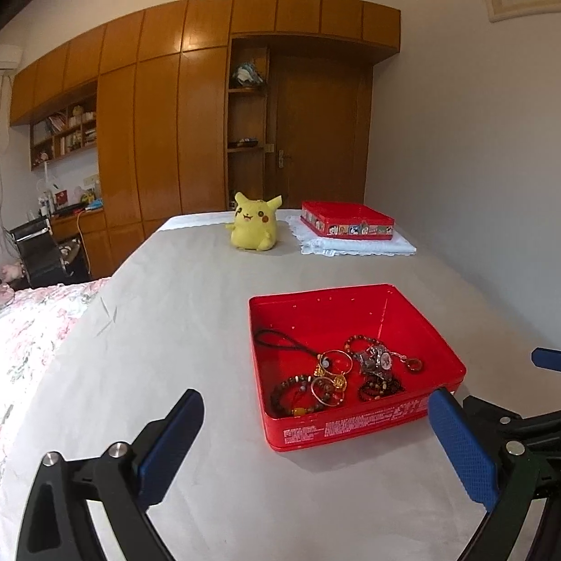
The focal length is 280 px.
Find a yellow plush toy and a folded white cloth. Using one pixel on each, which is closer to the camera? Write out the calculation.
Yellow plush toy: pixel (253, 226), depth ≈ 68.7 cm
Folded white cloth: pixel (357, 246), depth ≈ 76.3 cm
Compare the depths: 68.7 < 76.3
Closer: yellow plush toy
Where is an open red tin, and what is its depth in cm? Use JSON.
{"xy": [364, 426], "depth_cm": 29.0}
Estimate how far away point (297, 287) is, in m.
0.587
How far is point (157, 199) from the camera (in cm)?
182.1
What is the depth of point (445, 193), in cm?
144.9
